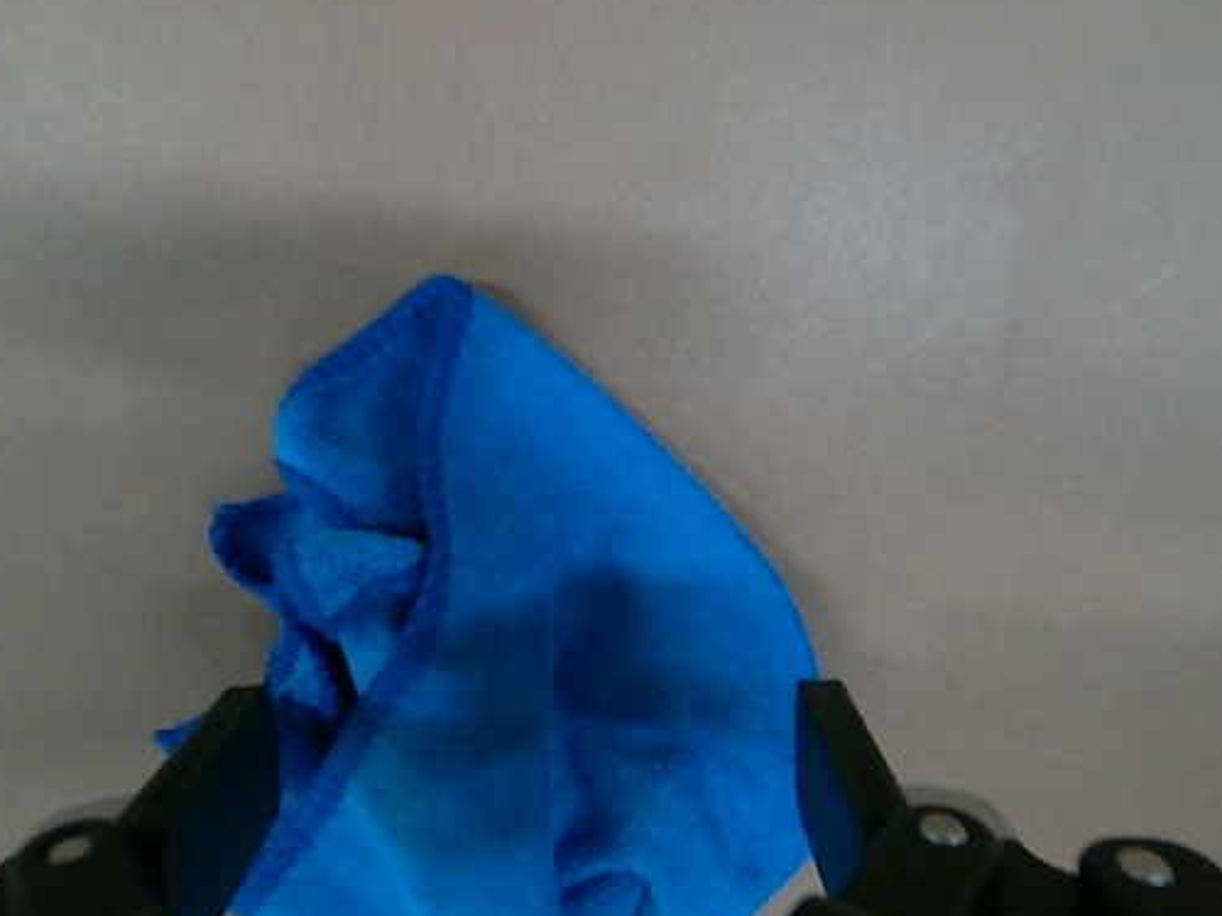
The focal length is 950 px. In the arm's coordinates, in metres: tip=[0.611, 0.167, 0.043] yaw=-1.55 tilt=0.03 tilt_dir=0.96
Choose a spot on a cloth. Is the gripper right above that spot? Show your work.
Cloth: pixel (539, 657)
Going straight down, the gripper lands at: (538, 691)
Error right in the picture: about 0.000 m
Error up in the picture: about 0.005 m
Picture right, in the arm's axes = (cos(yaw), sin(yaw)) = (cos(-1.55), sin(-1.55)) = (0.021, -1.000)
Picture up, in the arm's axes = (-sin(yaw), cos(yaw)) = (1.000, 0.021)
Move = error right * picture right + error up * picture up = 0.000 * (0.021, -1.000) + 0.005 * (1.000, 0.021) = (0.005, 0.000) m
Target = tip + move = (0.611, 0.167) + (0.005, 0.000) = (0.616, 0.167) m
Distance to move = sqrt(0.005^2 + 0.000^2) = 0.005 m
Lined up (within 0.02 m)? 0.005 < 0.02, so yes
